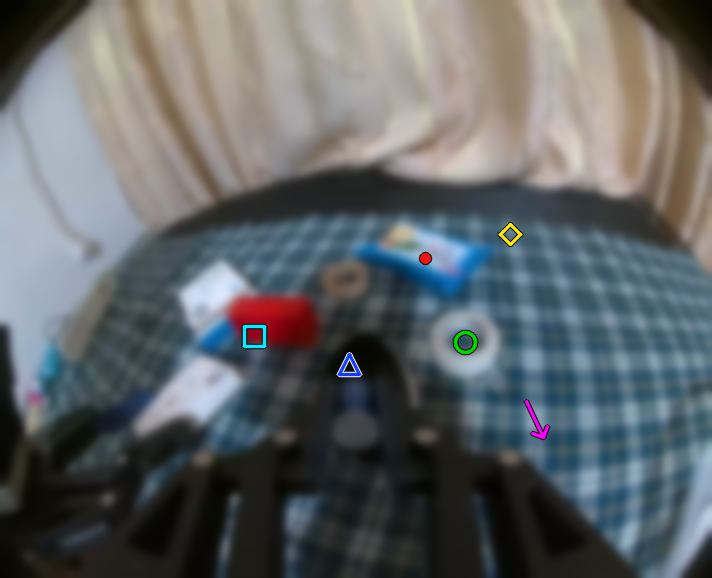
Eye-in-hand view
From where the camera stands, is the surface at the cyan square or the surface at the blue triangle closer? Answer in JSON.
{"answer": "surface at the blue triangle"}
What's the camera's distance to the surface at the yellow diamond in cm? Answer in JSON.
{"answer_cm": 23.6}
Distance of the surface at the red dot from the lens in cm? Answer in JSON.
{"answer_cm": 20.0}
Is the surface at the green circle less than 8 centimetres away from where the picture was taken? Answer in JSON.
{"answer": false}
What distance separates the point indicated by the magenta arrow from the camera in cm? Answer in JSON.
{"answer_cm": 11.3}
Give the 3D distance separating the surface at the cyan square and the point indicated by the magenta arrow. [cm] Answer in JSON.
{"answer_cm": 20.5}
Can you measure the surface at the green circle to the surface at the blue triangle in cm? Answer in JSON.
{"answer_cm": 7.6}
